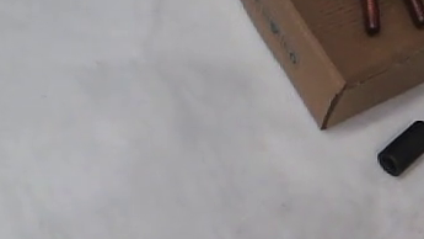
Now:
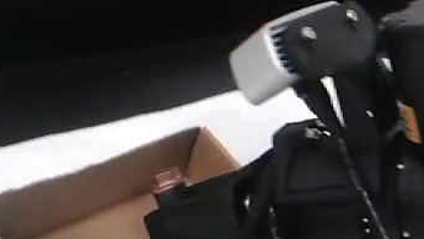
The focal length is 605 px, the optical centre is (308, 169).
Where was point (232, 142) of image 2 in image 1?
out of view
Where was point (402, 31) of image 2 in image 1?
moved
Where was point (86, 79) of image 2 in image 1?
out of view
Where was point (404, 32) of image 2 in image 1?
moved
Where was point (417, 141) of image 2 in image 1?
moved
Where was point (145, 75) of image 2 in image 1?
out of view
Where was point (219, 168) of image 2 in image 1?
out of view
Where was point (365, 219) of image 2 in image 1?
moved
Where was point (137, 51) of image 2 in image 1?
out of view
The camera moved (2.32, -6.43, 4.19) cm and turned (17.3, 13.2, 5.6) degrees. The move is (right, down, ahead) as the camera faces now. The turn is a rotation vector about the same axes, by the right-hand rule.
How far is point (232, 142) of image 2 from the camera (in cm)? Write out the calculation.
Same point in image 1: out of view, so can't triangulate
Depth: about 46.8 cm
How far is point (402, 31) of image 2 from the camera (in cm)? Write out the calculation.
Same point in image 1: it moved, so can't triangulate
Depth: about 21.3 cm
